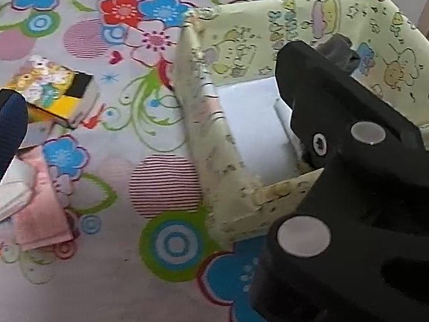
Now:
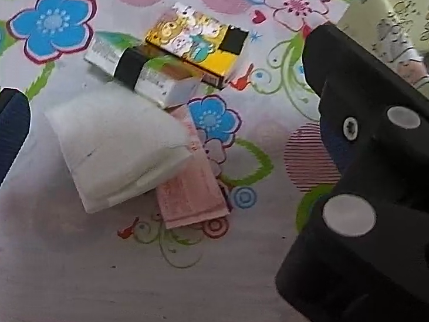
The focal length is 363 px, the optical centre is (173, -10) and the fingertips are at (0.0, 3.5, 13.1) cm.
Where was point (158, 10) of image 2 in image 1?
[22, 63]
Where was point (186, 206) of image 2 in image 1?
[36, 232]
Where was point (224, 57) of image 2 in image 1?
[68, 101]
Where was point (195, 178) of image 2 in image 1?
[43, 208]
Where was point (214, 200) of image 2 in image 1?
[59, 227]
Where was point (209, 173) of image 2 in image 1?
[56, 204]
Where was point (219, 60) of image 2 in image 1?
[63, 105]
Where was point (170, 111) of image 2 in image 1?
[25, 152]
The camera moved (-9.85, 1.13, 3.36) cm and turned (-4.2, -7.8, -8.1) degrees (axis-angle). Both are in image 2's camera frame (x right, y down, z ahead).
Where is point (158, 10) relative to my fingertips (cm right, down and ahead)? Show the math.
Match in image 1: (22, 63)
Lens distortion: too large to triangulate
Depth ≈ 34.6 cm
Right of the camera = (x - centre x) · depth / focal length = (158 - 173) · 34.6 / 363 = -1.4 cm
Down from the camera = (y - centre y) · depth / focal length = (10 - (-10)) · 34.6 / 363 = 1.9 cm
Offset = (right, down, depth) - fingertips = (-1.4, 1.9, 34.6) - (0.0, 3.5, 13.1) = (-1.4, -1.6, 21.5) cm
If I closed now, would that point be between the fingertips? no
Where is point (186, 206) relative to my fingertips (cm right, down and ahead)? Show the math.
Match in image 1: (36, 232)
Lens distortion: too large to triangulate
Depth ≈ 19.3 cm
Right of the camera ≈ 0.8 cm
Down from the camera ≈ 13.2 cm
Offset = (right, down, depth) - fingertips = (0.8, 13.2, 19.3) - (0.0, 3.5, 13.1) = (0.8, 9.7, 6.2) cm
If I closed now, would that point be between the fingertips? no
